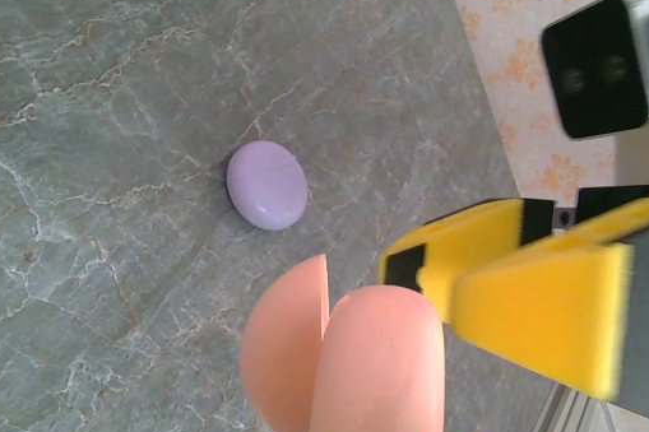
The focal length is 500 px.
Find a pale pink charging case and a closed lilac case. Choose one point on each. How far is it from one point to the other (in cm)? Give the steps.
Pale pink charging case: at (378, 409), depth ≈ 6.9 cm
Closed lilac case: at (268, 185), depth ≈ 26.7 cm
Difference in the image plane ≈ 9.0 cm
Depth difference = 26.7 - 6.9 = 19.8 cm
Straight-line distance = sqrt(difference in the image plane^2 + depth difference^2) = sqrt(9.0^2 + 19.8^2) = 21.7 cm
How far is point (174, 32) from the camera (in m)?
0.26
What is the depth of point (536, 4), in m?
0.56
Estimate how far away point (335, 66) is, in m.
0.36
